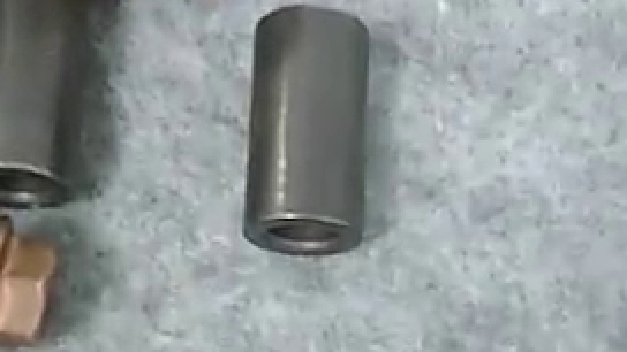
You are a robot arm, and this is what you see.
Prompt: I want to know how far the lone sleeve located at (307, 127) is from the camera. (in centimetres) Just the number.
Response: 15.6

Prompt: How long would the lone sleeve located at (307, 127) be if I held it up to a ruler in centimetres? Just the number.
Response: 3.8

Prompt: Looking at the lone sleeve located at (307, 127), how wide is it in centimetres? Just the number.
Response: 1.8

